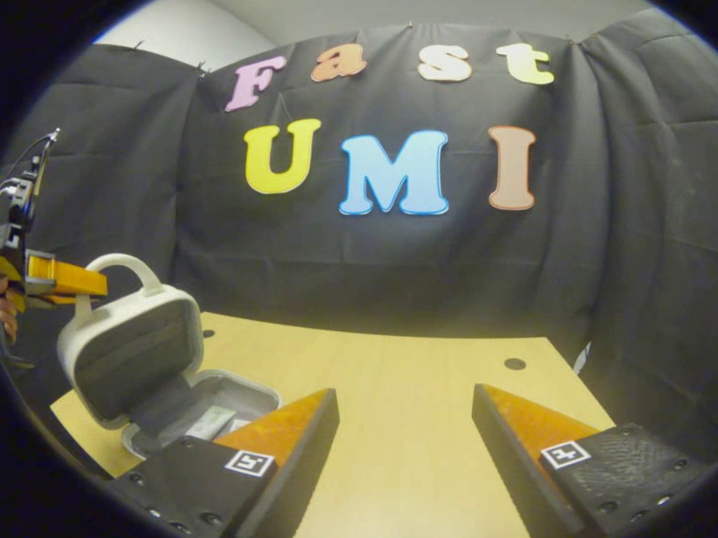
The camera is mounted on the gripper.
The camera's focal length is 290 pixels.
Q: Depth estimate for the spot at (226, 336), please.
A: 72.7 cm
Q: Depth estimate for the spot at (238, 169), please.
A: 93.7 cm
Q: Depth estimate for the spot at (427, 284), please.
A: 81.6 cm
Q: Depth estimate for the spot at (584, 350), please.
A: 65.5 cm
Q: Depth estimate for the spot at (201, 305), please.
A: 106.5 cm
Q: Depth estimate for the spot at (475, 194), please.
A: 73.2 cm
